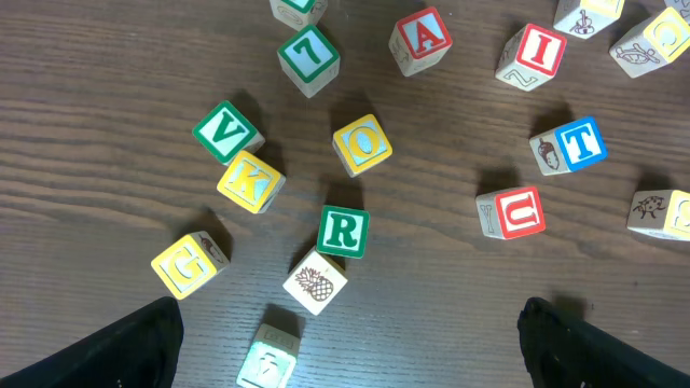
Does the wooden block located at column 188, row 264 fall inside the left half of the frame?
A. no B. yes
B. yes
Suppose someone rolled the wooden block located at column 188, row 264 directly at the pineapple block located at column 317, row 280. Would it head toward the left or right of the photo?
A. right B. left
A. right
